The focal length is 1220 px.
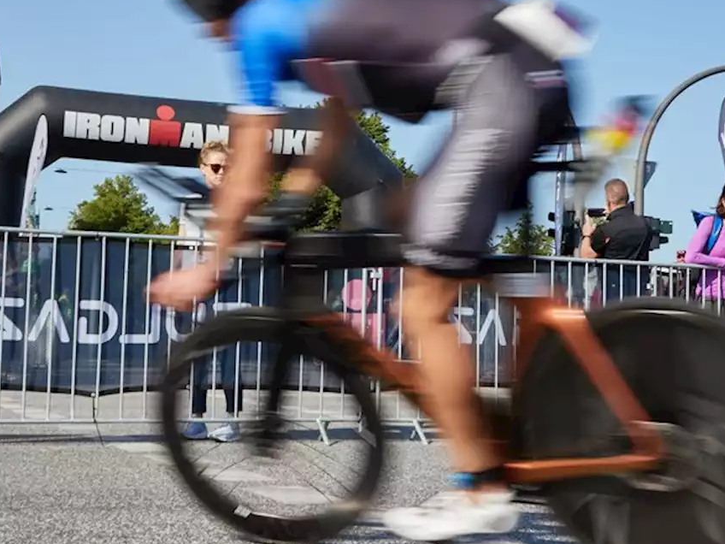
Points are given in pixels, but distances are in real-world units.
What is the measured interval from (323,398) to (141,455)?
4010mm

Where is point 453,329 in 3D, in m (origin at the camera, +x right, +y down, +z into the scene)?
(0.22, 0.14, 2.95)

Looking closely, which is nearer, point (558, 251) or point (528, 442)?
point (528, 442)

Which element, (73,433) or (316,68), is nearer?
(316,68)

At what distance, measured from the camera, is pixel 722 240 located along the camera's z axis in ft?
31.7

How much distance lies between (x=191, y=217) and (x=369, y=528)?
156 centimetres

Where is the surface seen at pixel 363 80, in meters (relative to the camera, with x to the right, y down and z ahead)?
(0.00, -0.45, 2.89)

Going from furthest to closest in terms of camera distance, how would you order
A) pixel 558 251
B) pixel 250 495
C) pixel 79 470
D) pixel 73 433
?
pixel 558 251
pixel 73 433
pixel 79 470
pixel 250 495

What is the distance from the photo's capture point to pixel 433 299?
2.92m

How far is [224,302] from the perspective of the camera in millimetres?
8139

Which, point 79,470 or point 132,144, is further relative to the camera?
point 132,144

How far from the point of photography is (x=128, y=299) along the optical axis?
27.7 feet

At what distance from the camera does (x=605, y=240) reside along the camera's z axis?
10094mm

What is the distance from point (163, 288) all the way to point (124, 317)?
5577 mm

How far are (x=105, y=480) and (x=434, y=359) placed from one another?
3.35 m

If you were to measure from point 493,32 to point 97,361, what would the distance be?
19.7 ft

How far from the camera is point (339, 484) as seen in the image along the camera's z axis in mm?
3371

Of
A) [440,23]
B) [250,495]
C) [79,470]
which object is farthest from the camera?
[79,470]

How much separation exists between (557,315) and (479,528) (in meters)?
0.53

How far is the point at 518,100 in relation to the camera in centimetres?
284

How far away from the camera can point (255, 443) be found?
336 cm

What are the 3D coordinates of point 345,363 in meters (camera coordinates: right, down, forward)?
(-0.04, 0.24, 3.23)

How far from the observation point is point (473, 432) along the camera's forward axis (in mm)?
2906
